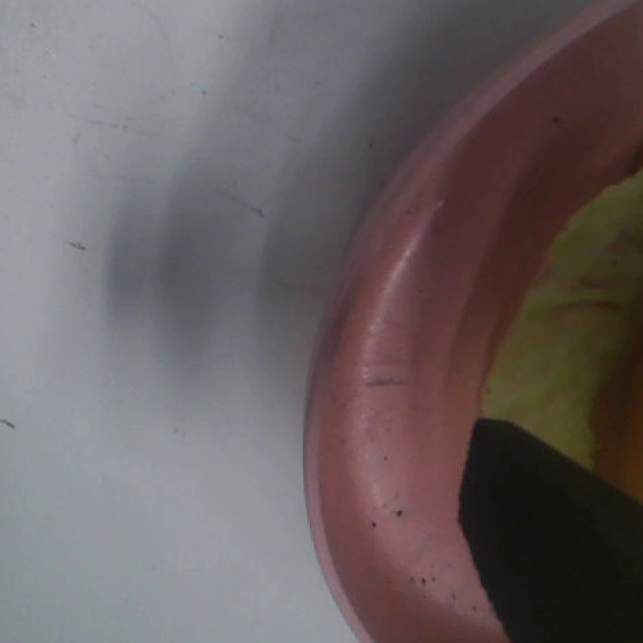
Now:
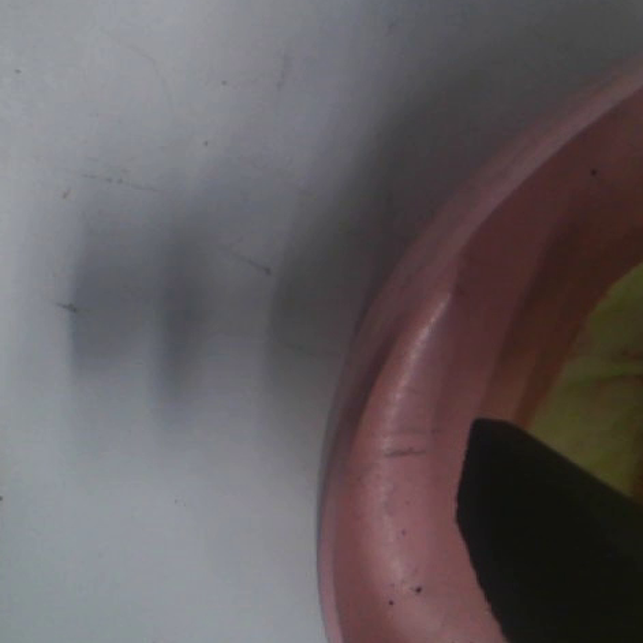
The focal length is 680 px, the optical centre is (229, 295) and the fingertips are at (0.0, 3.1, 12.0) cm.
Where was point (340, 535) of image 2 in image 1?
[327, 459]
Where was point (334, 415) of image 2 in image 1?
[316, 347]
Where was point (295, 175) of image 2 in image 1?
[284, 122]
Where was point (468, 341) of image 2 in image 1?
[443, 278]
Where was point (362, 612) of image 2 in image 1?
[348, 534]
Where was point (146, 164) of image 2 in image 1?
[149, 112]
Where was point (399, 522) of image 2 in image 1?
[380, 448]
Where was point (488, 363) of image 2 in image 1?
[462, 295]
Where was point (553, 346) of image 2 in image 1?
[519, 278]
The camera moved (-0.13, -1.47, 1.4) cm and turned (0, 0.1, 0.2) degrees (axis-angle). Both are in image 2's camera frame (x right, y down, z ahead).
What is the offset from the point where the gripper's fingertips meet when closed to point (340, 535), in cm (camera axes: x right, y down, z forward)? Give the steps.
Same point in image 1: (327, 459)
Lens distortion: small
Without the rotation = (327, 459) rotated by (0, -0.1, -0.2) degrees = (326, 459)
Disparity in y = 459 − 535 = -76 px
Pixels from centre = 459 − 295 = 164 px
Depth = (focal length × move down − pixels from centre × move ahead) ÷ disparity = (680 × (-1.47) − 164 × 1.4) ÷ (-76) = (-999.6 − 229.6) ÷ (-76) = -1229.2 ÷ (-76) = 16.2 cm
Right of the camera = (x − centre x) × depth ÷ focal length = (340 − 229) × 16.2 ÷ 680 = 2.6 cm
Down from the camera = (y − centre y) × depth ÷ focal length = (535 − 295) × 16.2 ÷ 680 = 5.7 cm
Offset = (right, down, depth) − fingertips = (2.6, 5.7, 16.2) − (0.0, 3.1, 12.0) = (2.6, 2.6, 4.2) cm
Would the fingertips close on that exact spot? no
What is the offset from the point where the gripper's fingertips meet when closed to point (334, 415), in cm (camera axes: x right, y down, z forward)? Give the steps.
Same point in image 1: (316, 347)
Lens distortion: small
Without the rotation = (316, 347) rotated by (0, -0.1, -0.2) degrees = (315, 347)
Disparity in y = 347 − 415 = -68 px
Pixels from centre = 347 − 295 = 52 px
Depth = (focal length × move down − pixels from centre × move ahead) ÷ disparity = (680 × (-1.47) − 52 × 1.4) ÷ (-68) = (-999.6 − 72.8) ÷ (-68) = -1072.4 ÷ (-68) = 15.8 cm
Right of the camera = (x − centre x) × depth ÷ focal length = (334 − 229) × 15.8 ÷ 680 = 2.4 cm
Down from the camera = (y − centre y) × depth ÷ focal length = (415 − 295) × 15.8 ÷ 680 = 2.8 cm
Offset = (right, down, depth) − fingertips = (2.4, 2.8, 15.8) − (0.0, 3.1, 12.0) = (2.4, -0.3, 3.8) cm
Would the fingertips close on that exact spot? no
